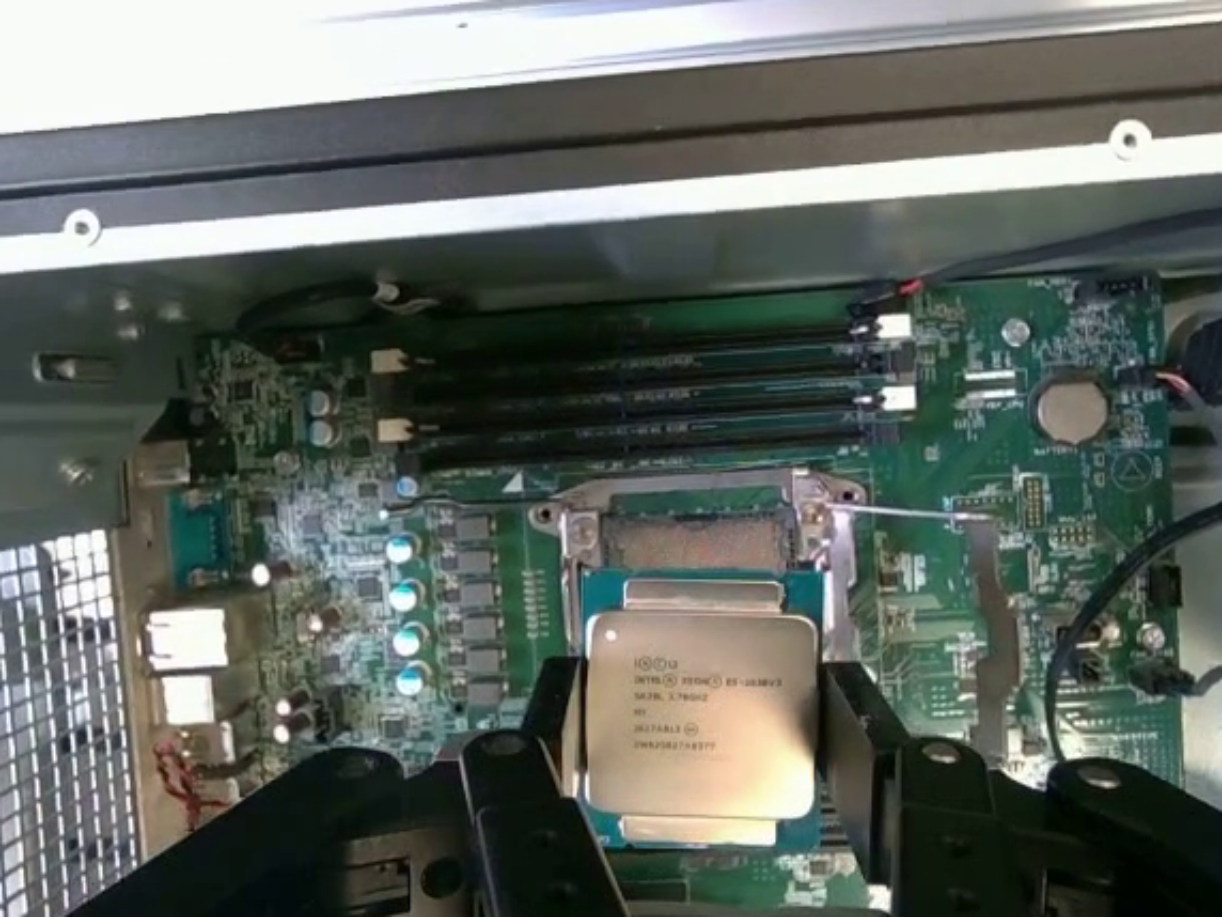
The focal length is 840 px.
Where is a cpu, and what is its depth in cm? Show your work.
Position in the image: (699, 717)
Endpoints: (693, 843), (698, 574)
Size in pixels = sqrt((698 - 693)^2 + (843 - 574)^2) = 269 px
Actual size ≈ 4.5 cm
Distance from the camera = focal length * actual size / size in pixels = 840 * 4.5 / 269 = 14.1 cm
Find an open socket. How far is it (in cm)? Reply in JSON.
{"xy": [693, 535], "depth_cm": 25.5}
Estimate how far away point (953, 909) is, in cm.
7.3
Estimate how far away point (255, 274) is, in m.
0.183
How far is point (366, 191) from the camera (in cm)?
11.0
